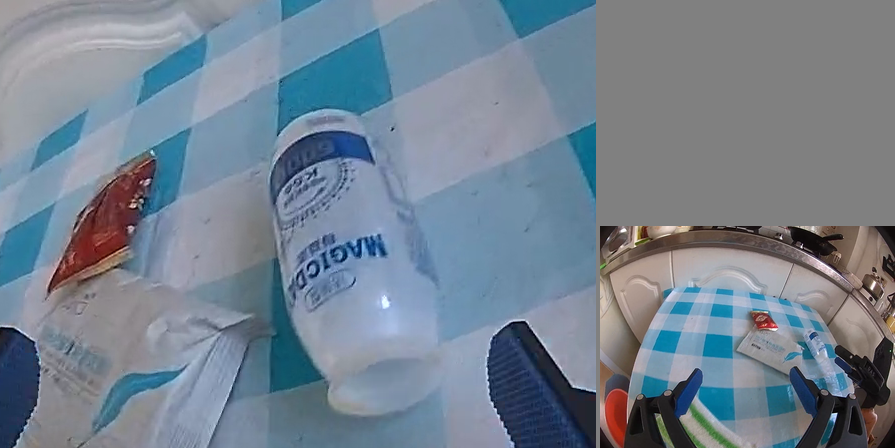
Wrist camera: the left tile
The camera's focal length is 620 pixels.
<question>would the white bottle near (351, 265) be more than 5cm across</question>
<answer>no</answer>
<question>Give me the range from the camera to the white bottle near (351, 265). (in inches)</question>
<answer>5.9in, roughly.</answer>
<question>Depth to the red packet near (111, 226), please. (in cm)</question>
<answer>26.8cm, roughly.</answer>
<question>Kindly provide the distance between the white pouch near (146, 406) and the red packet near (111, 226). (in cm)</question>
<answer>I get 10.1cm.</answer>
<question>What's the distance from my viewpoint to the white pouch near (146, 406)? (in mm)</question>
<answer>The camera is 186mm from the white pouch near (146, 406).</answer>
